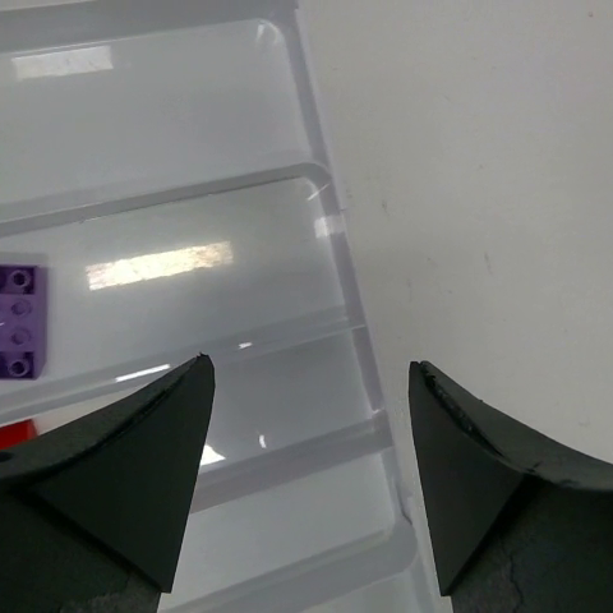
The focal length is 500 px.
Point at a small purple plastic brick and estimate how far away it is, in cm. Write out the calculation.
Pixel: (8, 293)
Edges: (8, 378), (10, 264)
Apparent span = √((10 − 8)² + (378 − 264)²) = 114 px
True span ≈ 6.2 cm
Distance from the camera = focal length × true span ÷ apparent span = 500 × 6.2 ÷ 114 = 27.2 cm
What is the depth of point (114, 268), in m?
0.299
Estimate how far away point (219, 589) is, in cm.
32.1
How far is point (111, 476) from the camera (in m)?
0.084
